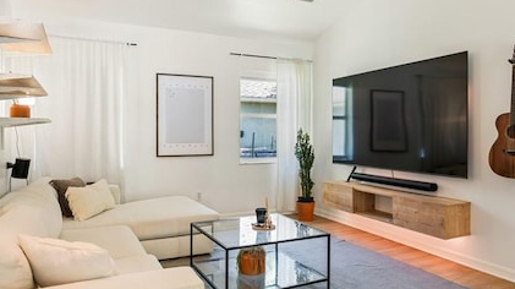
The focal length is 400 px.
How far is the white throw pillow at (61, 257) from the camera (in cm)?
161.9
